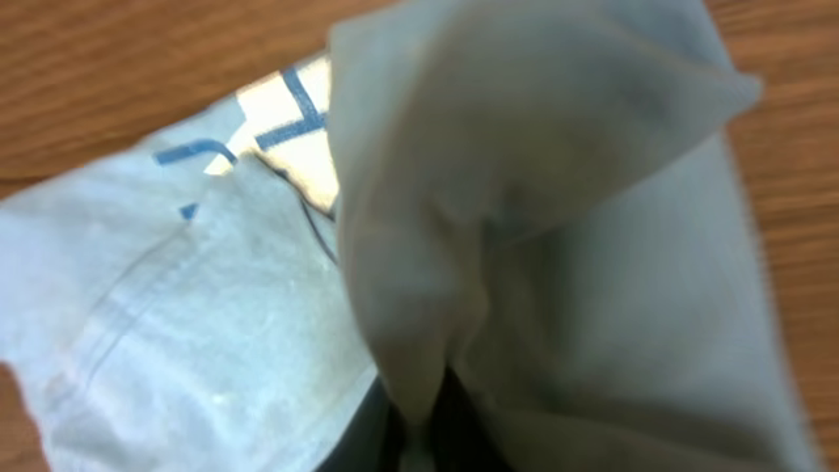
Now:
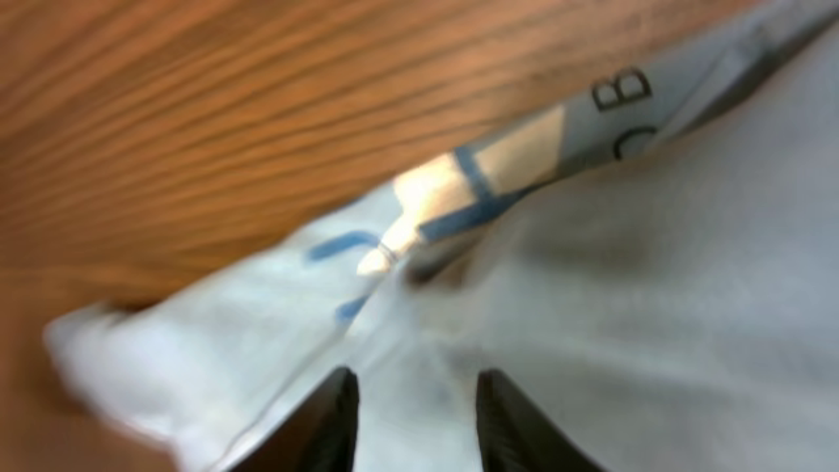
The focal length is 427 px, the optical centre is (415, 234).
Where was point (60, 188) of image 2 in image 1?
out of view
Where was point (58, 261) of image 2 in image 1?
out of view
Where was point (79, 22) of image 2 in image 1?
out of view
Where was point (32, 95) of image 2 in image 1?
out of view
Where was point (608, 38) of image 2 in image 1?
out of view
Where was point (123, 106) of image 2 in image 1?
out of view
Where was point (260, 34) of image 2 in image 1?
out of view
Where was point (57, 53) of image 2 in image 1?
out of view
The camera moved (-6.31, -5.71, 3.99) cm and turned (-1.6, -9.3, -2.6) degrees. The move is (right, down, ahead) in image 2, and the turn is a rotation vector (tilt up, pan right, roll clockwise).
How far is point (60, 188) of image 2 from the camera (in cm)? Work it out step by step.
Same point in image 1: out of view, so can't triangulate
Depth by eye ≈ 21.0 cm
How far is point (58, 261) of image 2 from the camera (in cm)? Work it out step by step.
Same point in image 1: out of view, so can't triangulate
Depth by eye ≈ 22.7 cm
